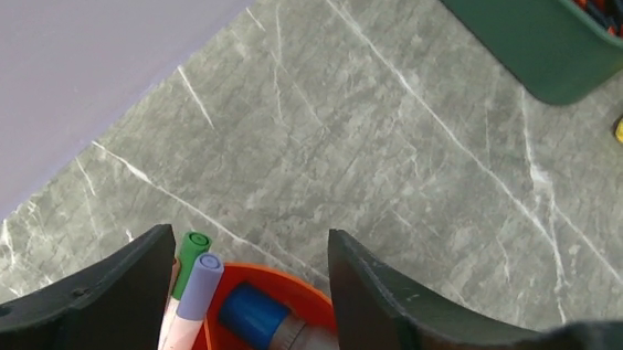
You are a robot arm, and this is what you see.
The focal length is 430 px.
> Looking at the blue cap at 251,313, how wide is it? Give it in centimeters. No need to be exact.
3 cm
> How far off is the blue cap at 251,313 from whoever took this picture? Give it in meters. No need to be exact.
0.21 m
